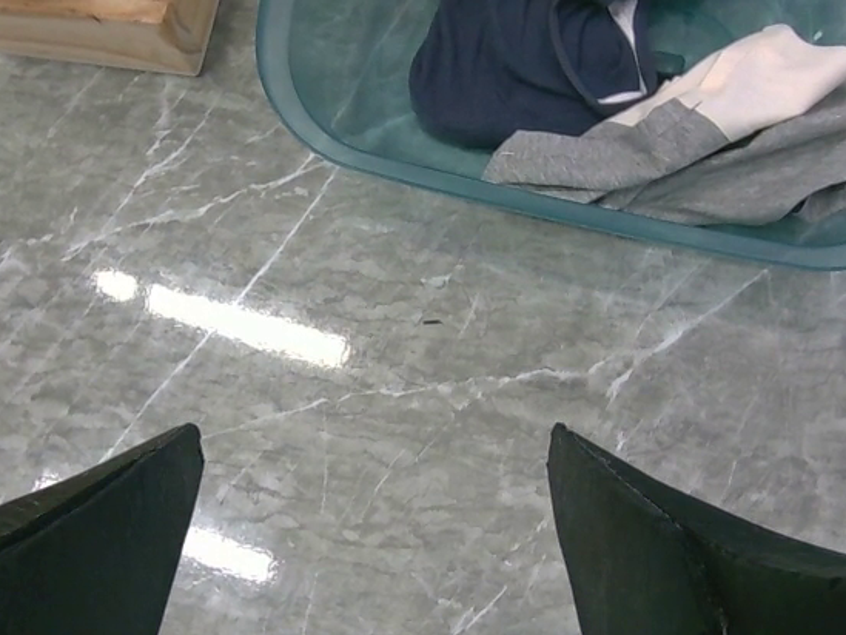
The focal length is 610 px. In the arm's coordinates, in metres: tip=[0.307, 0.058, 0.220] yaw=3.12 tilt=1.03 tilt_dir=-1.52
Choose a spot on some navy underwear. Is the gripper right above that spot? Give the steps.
Navy underwear: at (504, 70)
Going straight down, the gripper lands at: (426, 452)
Gap right in the picture ~ 0.049 m
Gap up in the picture ~ 0.227 m
Picture right, in the arm's axes = (cos(yaw), sin(yaw)) = (cos(3.12), sin(3.12)) = (-1.000, 0.022)
Picture up, in the arm's axes = (-sin(yaw), cos(yaw)) = (-0.022, -1.000)
Move = gap right * picture right + gap up * picture up = 0.049 * (-1.000, 0.022) + 0.227 * (-0.022, -1.000) = (-0.054, -0.226) m
Target = tip + move = (0.307, 0.058) + (-0.054, -0.226) = (0.253, -0.168) m
Distance to move = sqrt((-0.054)**2 + (-0.226)**2) = 0.232 m
Lined up (within 0.02 m)? 0.232 >= 0.02, so no
